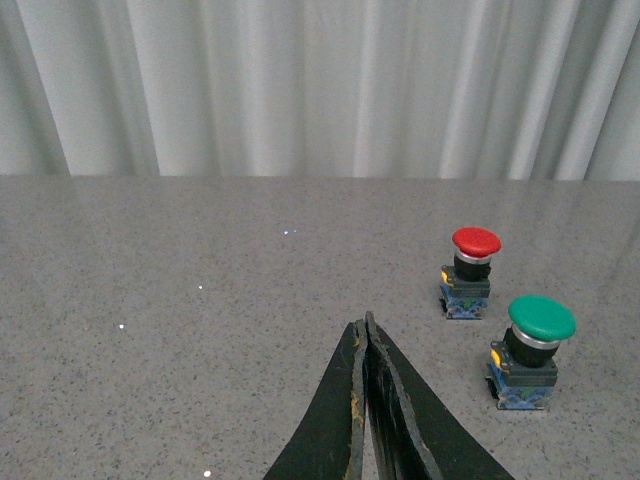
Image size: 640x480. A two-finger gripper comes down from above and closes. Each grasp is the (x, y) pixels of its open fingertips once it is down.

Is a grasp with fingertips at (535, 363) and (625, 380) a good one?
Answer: No

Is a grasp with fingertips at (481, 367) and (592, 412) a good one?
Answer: No

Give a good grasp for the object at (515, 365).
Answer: [[482, 331], [580, 370]]

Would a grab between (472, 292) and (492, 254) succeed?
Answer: Yes

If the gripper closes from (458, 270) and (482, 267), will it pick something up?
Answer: No

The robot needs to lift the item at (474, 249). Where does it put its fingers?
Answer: [[435, 261], [507, 277]]

